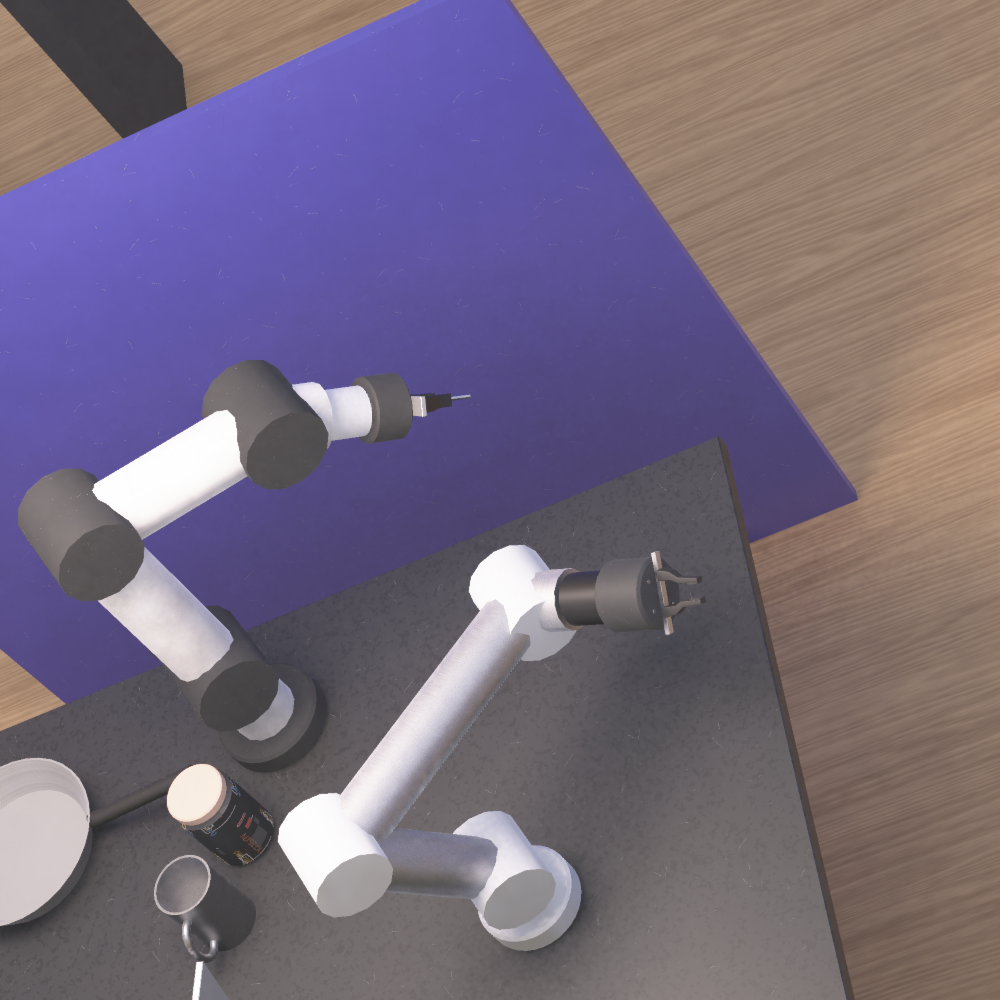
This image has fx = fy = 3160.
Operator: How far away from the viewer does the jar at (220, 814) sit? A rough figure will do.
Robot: About 3.9 meters.
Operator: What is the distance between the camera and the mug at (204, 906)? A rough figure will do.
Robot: About 3.8 meters.
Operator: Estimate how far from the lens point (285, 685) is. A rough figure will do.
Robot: About 4.0 meters.
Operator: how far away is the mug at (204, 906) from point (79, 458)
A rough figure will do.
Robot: About 0.8 meters.
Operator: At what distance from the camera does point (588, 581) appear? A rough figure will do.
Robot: About 3.6 meters.
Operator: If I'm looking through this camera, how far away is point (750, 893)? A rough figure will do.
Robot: About 3.6 meters.
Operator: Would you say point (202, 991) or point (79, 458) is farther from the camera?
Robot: Point (79, 458).
